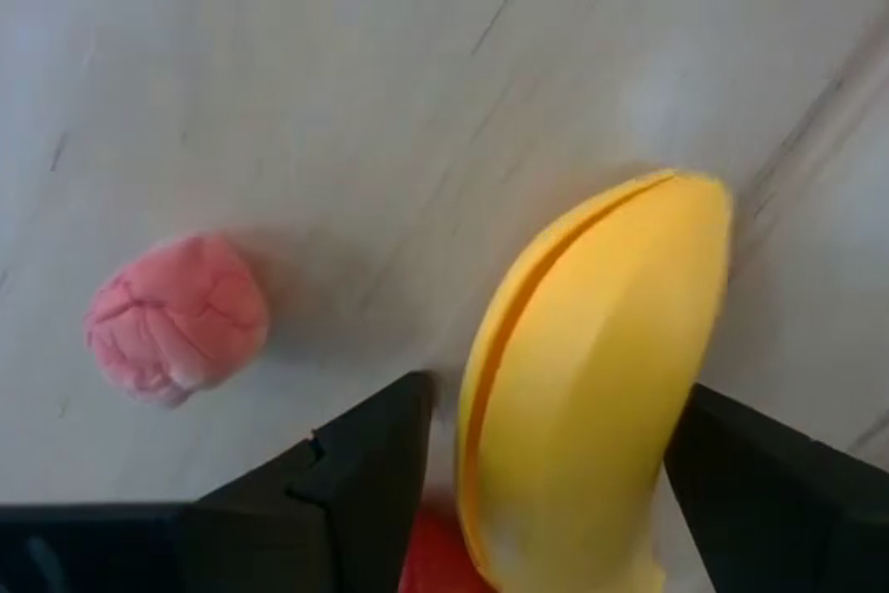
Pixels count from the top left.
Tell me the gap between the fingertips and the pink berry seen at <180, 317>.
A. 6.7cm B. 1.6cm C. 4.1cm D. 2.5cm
A. 6.7cm

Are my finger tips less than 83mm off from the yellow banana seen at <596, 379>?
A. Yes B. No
A. Yes

